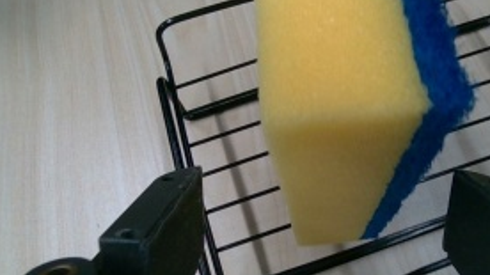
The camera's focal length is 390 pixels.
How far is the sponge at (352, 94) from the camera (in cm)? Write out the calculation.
True size ≈ 3.4 cm
Edges: (259, 98), (470, 91)
Size in pixels = √((470 - 259)² + (98 - 91)²) = 211 px
Depth = focal length · true size / size in pixels = 390 · 3.4 / 211 = 6.3 cm
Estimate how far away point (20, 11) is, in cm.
27.7
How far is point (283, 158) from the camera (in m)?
0.074
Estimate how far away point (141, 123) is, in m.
0.231
